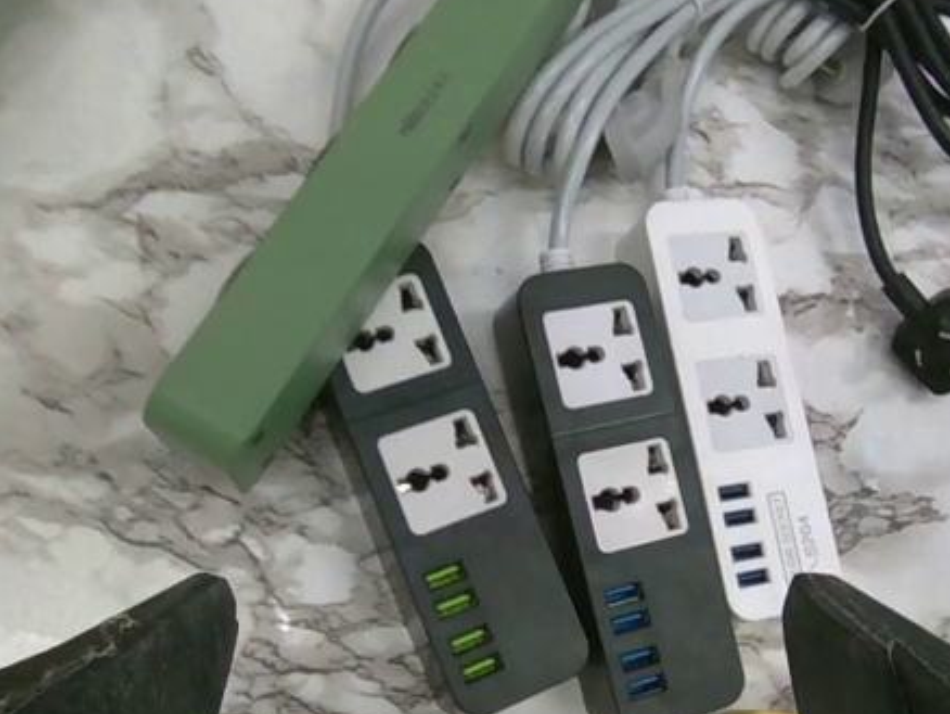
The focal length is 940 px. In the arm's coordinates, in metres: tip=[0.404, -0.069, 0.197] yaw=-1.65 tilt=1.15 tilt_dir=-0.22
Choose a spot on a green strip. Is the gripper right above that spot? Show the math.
Green strip: at (369, 185)
Going straight down, the gripper lands at: (371, 664)
Gap right in the picture ≈ -0.017 m
Gap up in the picture ≈ 0.128 m
Picture right, in the arm's axes = (cos(yaw), sin(yaw)) = (cos(-1.65), sin(-1.65)) = (-0.079, -0.997)
Picture up, in the arm's axes = (-sin(yaw), cos(yaw)) = (0.997, -0.079)
Move = gap right * picture right + gap up * picture up = -0.017 * (-0.079, -0.997) + 0.128 * (0.997, -0.079) = (0.129, 0.007) m
Goal = tip + move = (0.404, -0.069) + (0.129, 0.007) = (0.533, -0.062) m
Distance to move = sqrt(0.129^2 + 0.007^2) = 0.129 m
Lined up (within 0.02 m)? 0.129 >= 0.02, so no
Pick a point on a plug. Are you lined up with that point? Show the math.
Plug: at (944, 348)
Going straight down, the gripper lands at: (371, 664)
Gap right in the picture ≈ 0.218 m
Gap up in the picture ≈ 0.127 m
Picture right, in the arm's axes = (cos(yaw), sin(yaw)) = (cos(-1.65), sin(-1.65)) = (-0.079, -0.997)
Picture up, in the arm's axes = (-sin(yaw), cos(yaw)) = (0.997, -0.079)
Move = gap right * picture right + gap up * picture up = 0.218 * (-0.079, -0.997) + 0.127 * (0.997, -0.079) = (0.109, -0.227) m
Goal = tip + move = (0.404, -0.069) + (0.109, -0.227) = (0.513, -0.296) m
Distance to move = sqrt(0.109^2 + (-0.227)^2) = 0.252 m
Lined up (within 0.02 m)? 0.252 >= 0.02, so no
